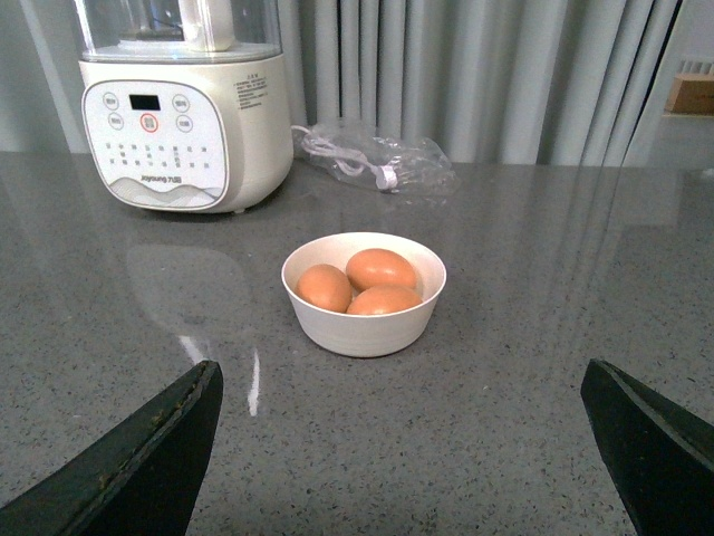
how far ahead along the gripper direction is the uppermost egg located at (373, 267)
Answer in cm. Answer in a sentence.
Along the gripper's pointing direction, the uppermost egg located at (373, 267) lies ahead of the fingertips by 23 centimeters.
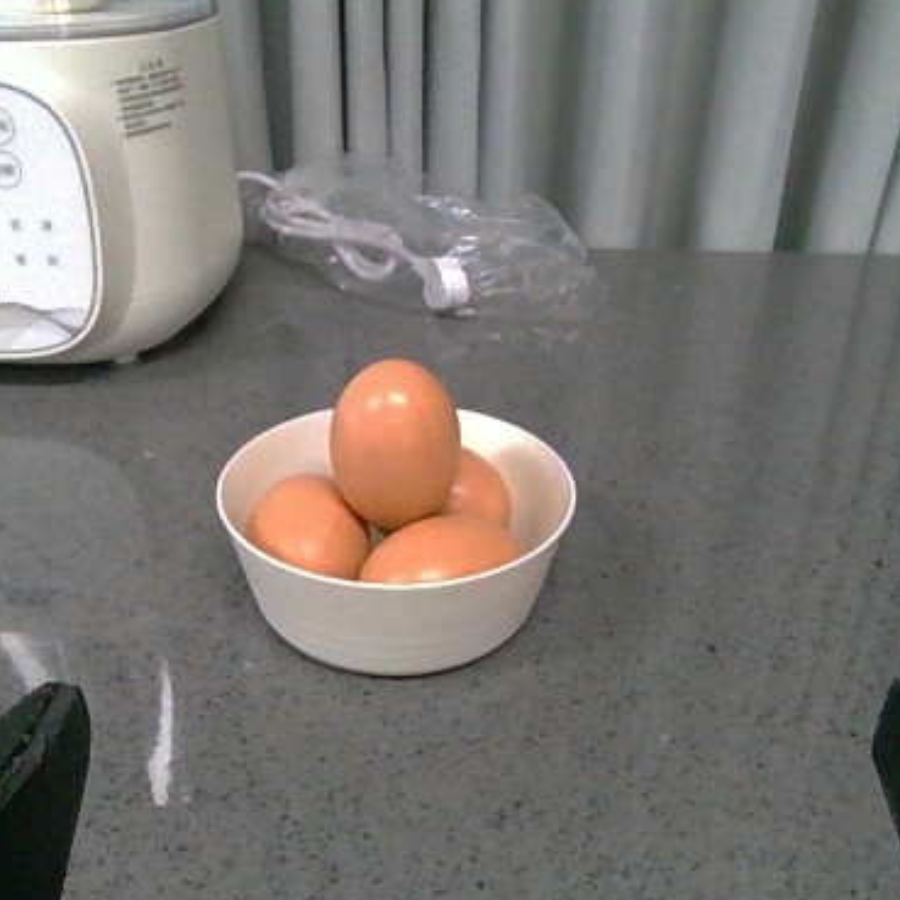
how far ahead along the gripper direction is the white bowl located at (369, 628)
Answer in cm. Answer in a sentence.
Along the gripper's pointing direction, the white bowl located at (369, 628) lies ahead of the fingertips by 16 centimeters.
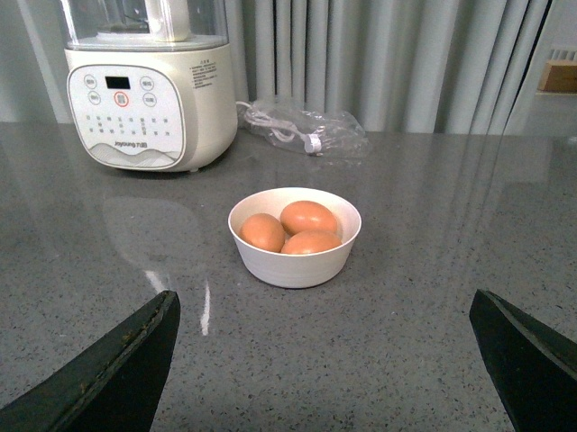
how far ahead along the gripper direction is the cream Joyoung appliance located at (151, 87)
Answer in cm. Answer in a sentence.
Along the gripper's pointing direction, the cream Joyoung appliance located at (151, 87) lies ahead of the fingertips by 38 centimeters.
